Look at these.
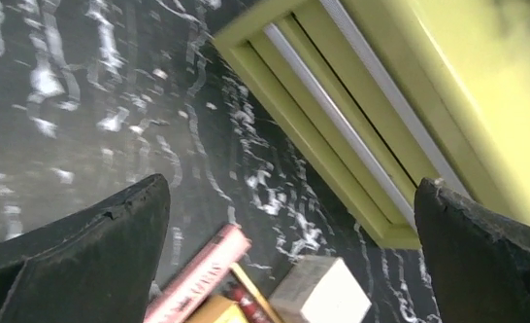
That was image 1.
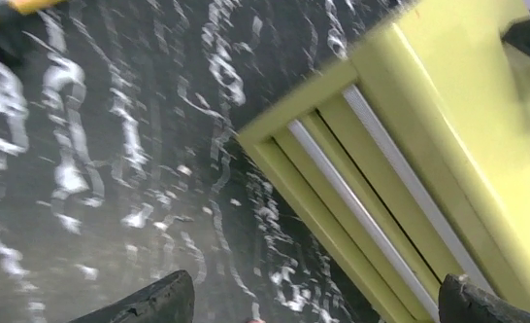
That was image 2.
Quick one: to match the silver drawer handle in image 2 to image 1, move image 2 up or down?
up

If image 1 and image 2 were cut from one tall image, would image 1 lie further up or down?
down

